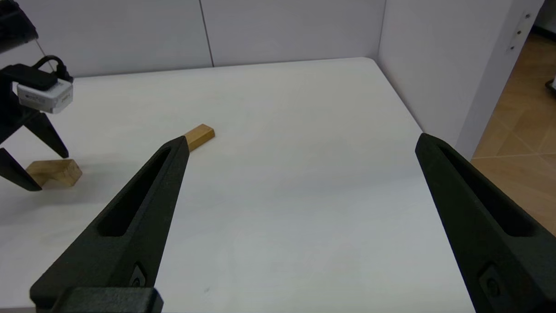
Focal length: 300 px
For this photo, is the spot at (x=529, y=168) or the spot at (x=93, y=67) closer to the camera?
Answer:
The spot at (x=93, y=67).
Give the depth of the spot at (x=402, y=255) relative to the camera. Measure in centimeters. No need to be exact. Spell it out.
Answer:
Thirty centimetres.
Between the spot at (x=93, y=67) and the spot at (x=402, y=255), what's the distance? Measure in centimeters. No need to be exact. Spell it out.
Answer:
Seventy-two centimetres.
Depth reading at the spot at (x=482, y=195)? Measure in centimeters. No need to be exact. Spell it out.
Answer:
Nine centimetres.
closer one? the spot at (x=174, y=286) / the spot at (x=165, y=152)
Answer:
The spot at (x=165, y=152).
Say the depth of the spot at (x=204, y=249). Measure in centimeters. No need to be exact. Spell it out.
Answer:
Thirty-two centimetres.
